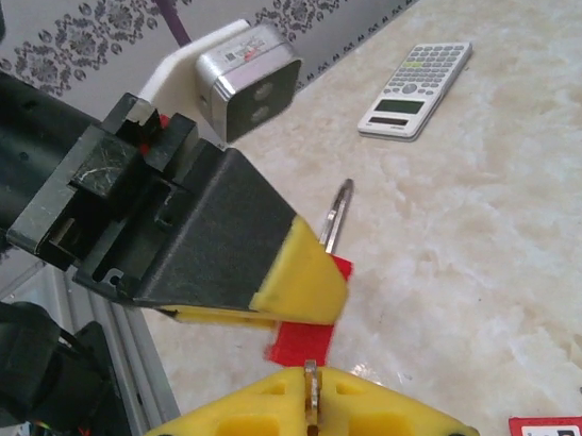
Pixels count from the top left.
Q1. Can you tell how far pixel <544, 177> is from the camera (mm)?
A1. I'd say 371 mm.

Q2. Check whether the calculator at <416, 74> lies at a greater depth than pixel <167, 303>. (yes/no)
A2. Yes.

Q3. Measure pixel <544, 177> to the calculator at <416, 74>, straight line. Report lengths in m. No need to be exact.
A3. 0.22 m

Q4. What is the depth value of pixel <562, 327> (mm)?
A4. Estimated at 287 mm.

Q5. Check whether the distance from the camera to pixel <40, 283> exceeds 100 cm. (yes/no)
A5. No.

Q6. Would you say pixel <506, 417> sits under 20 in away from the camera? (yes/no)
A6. Yes.

